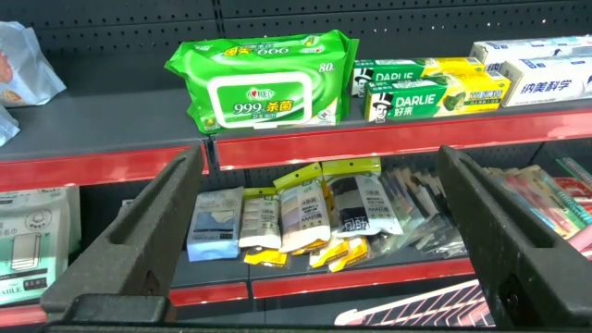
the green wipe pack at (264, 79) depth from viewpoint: 346 millimetres.
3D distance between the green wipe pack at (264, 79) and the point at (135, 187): 672 millimetres.
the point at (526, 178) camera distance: 942 millimetres.
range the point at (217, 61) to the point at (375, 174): 662 millimetres.
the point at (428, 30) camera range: 649 millimetres.
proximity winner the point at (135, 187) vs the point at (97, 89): The point at (97, 89).
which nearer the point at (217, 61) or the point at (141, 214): The point at (141, 214).
